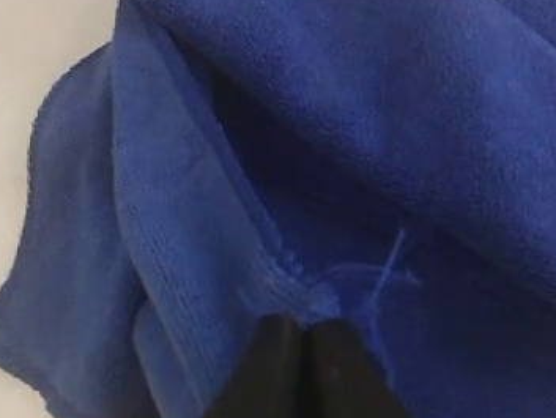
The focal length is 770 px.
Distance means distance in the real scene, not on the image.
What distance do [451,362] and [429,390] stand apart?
1.0 cm

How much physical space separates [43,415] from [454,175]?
5.94 inches

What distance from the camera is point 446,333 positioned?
0.225 meters

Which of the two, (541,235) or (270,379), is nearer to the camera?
(270,379)

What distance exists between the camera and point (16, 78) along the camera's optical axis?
0.299 m

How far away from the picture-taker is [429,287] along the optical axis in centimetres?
22.8

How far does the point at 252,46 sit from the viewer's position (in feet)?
0.712

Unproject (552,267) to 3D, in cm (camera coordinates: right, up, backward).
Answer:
(7.3, -1.5, -20.5)

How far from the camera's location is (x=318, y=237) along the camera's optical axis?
0.775ft

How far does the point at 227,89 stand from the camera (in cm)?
23.7

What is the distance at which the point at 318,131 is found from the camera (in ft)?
0.720

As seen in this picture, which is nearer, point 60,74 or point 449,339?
point 449,339

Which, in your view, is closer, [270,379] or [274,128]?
[270,379]

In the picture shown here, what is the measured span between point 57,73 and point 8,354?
4.14 inches

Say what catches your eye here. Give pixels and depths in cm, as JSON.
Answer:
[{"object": "blue towel", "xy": [429, 111], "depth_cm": 21.7}]

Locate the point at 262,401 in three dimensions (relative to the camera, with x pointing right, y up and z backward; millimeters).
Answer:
(-2, -22, -91)

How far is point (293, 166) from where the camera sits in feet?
0.787
